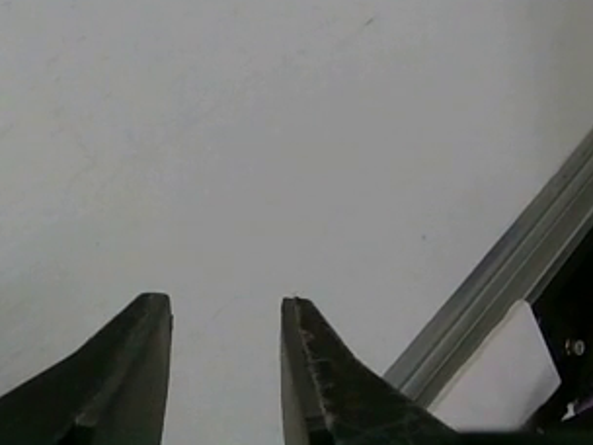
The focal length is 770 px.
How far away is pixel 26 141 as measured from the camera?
280 millimetres

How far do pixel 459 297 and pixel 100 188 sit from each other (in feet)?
0.750

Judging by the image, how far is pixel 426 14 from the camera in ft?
1.391

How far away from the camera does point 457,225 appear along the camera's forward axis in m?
0.440

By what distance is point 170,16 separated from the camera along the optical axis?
0.321m

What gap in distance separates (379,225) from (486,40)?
0.463 feet

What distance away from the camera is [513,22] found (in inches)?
18.70

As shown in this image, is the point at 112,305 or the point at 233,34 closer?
the point at 112,305

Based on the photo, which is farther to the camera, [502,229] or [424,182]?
[502,229]

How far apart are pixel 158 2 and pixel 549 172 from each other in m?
0.290

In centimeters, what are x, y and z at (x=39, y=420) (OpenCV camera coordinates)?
(-2.9, 2.2, 8.4)

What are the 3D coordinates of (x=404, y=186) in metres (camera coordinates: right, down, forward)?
(0.057, -0.019, 0.412)

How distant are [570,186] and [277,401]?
26.9 centimetres

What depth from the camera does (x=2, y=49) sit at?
275mm

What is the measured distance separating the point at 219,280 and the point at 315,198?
0.067 metres

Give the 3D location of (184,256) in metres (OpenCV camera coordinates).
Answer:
(-0.048, 0.015, 0.325)

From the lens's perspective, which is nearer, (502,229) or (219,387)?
(219,387)

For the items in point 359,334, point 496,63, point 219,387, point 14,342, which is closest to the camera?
point 14,342

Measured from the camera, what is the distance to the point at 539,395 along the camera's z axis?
474 millimetres

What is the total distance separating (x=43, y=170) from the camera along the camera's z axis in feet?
0.934

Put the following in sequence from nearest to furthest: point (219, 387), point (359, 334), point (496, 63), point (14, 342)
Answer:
point (14, 342) → point (219, 387) → point (359, 334) → point (496, 63)

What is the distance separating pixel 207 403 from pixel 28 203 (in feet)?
0.384

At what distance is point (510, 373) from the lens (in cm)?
45.4
